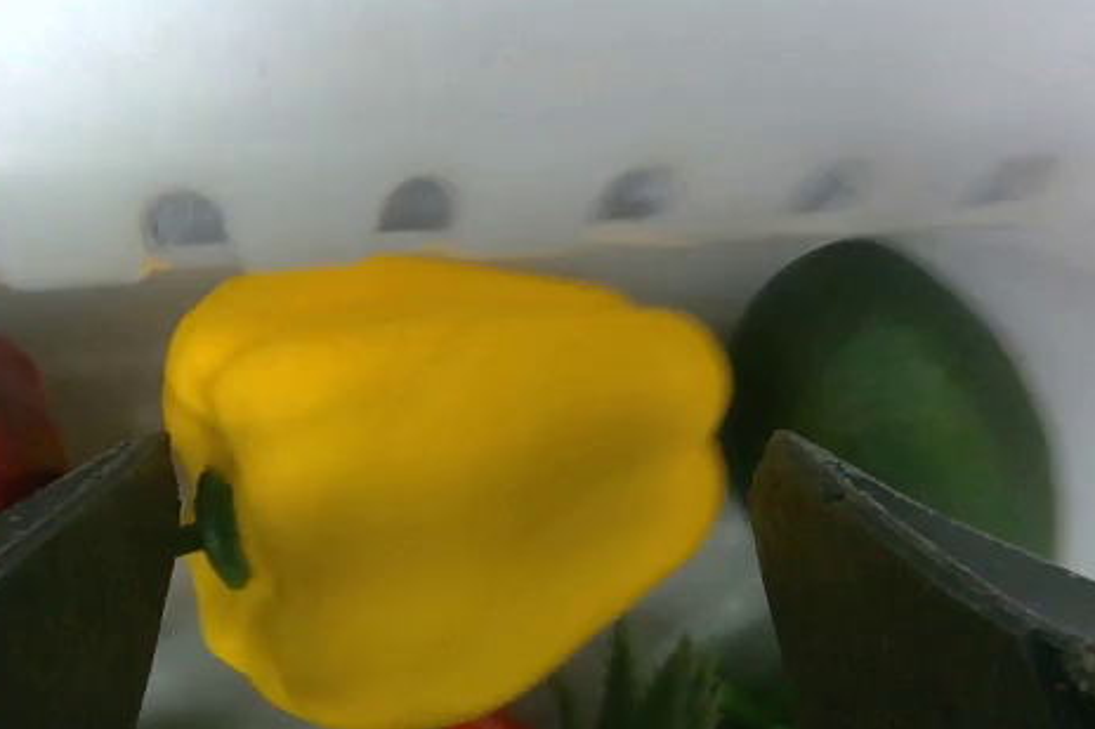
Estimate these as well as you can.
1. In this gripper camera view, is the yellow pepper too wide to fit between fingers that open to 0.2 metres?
No
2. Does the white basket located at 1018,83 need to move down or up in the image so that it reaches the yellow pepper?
down
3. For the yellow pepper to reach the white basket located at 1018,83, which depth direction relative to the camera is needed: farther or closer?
farther
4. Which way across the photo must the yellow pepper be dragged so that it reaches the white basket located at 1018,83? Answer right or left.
right
